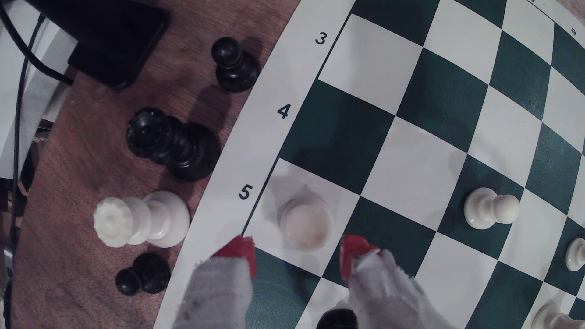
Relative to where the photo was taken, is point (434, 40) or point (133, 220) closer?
point (133, 220)

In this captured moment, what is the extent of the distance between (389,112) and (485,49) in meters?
0.065

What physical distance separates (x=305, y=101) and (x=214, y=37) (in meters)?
0.053

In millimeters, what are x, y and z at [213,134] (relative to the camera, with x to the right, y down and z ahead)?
(-40, -16, 155)

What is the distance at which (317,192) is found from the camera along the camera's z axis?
15.4 centimetres

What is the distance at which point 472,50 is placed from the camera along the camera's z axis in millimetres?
158

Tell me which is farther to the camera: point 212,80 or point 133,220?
point 212,80

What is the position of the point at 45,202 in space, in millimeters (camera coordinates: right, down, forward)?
(-143, 16, 155)

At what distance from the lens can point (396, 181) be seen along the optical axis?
0.505 feet

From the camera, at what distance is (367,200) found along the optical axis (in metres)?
0.153

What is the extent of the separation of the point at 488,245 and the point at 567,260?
2.33 inches

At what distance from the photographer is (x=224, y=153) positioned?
0.155 m

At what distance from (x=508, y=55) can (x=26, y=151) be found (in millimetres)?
313

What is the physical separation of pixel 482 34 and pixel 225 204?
0.148 meters

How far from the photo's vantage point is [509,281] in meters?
0.150

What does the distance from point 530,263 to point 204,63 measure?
184 millimetres

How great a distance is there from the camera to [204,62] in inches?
6.24

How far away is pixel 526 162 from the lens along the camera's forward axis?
154mm

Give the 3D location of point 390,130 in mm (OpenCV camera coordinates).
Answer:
(35, -18, 155)

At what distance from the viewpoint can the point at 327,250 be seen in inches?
5.98
